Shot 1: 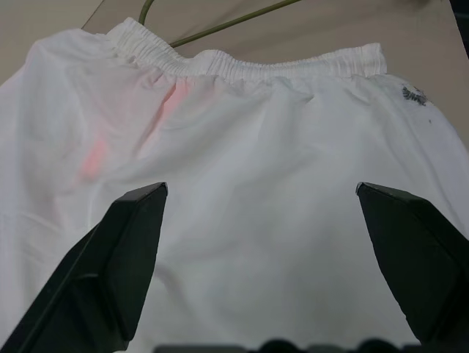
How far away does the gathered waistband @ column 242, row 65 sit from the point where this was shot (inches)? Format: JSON {"estimate_in": 9.6}
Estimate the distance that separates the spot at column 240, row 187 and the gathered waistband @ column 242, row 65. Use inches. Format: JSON {"estimate_in": 4.7}
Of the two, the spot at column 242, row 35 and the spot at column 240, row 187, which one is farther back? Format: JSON {"estimate": "spot at column 242, row 35"}
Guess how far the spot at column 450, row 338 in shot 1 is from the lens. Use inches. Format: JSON {"estimate_in": 2.4}
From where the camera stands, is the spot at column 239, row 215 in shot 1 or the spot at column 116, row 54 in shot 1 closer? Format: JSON {"estimate": "spot at column 239, row 215 in shot 1"}
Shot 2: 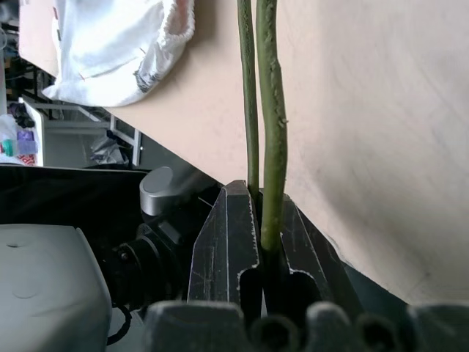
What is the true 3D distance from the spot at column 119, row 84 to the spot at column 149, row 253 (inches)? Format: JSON {"estimate_in": 6.4}
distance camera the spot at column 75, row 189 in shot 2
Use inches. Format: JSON {"estimate_in": 29.8}
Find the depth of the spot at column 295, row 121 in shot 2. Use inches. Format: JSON {"estimate_in": 5.2}
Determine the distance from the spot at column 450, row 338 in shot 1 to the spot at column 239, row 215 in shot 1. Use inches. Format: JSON {"estimate_in": 4.6}
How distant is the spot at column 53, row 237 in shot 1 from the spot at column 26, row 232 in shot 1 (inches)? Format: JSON {"estimate_in": 0.8}
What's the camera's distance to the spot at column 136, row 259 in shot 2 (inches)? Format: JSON {"estimate_in": 11.0}
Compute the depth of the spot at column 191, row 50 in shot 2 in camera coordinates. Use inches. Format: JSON {"estimate_in": 7.1}
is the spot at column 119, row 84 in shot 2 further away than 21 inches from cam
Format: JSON {"estimate": false}
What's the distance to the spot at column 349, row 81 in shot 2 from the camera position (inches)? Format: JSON {"estimate_in": 4.4}
